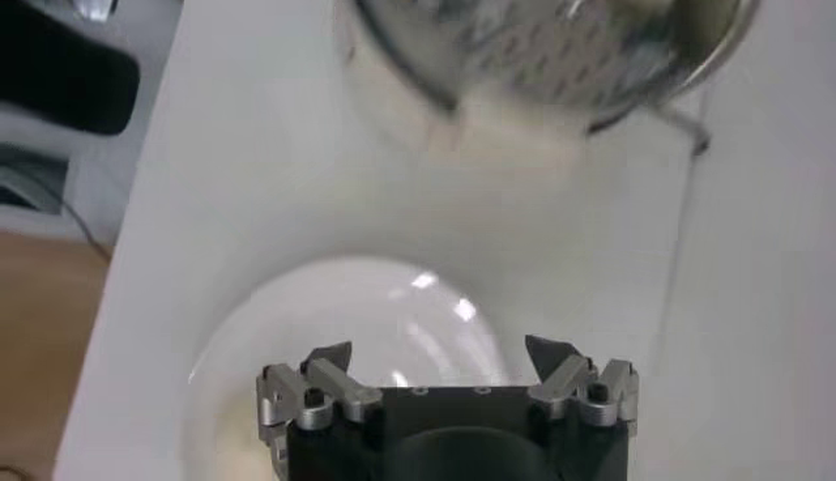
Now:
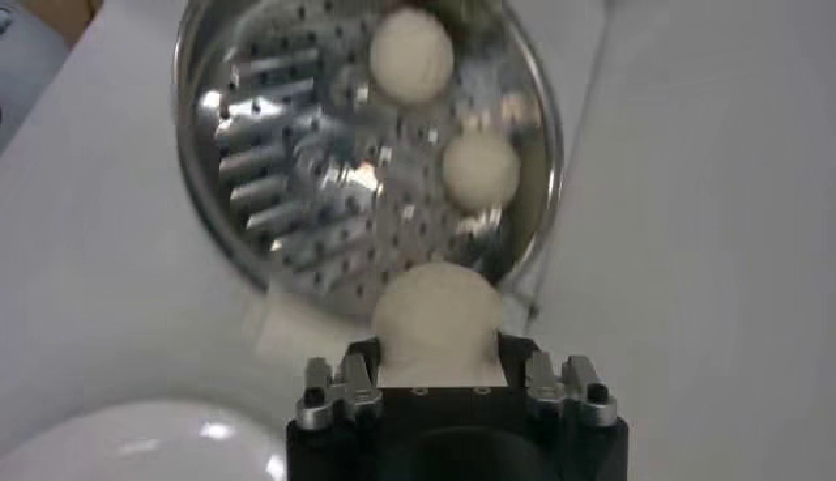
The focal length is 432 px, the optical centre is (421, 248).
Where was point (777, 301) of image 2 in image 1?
out of view
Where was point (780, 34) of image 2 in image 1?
out of view
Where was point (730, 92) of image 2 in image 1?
out of view
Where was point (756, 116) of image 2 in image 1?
out of view
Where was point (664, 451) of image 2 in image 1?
out of view
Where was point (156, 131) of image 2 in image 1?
[286, 17]
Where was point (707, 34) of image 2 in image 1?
out of view
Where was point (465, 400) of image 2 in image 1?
on the gripper
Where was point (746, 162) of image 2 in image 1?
out of view
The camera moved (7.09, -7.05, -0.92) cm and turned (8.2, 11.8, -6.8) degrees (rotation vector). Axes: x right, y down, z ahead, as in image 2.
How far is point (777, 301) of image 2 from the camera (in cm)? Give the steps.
In image 1: out of view, so can't triangulate
Depth ≈ 36.9 cm
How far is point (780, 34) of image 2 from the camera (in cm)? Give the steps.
In image 1: out of view, so can't triangulate
Depth ≈ 46.9 cm
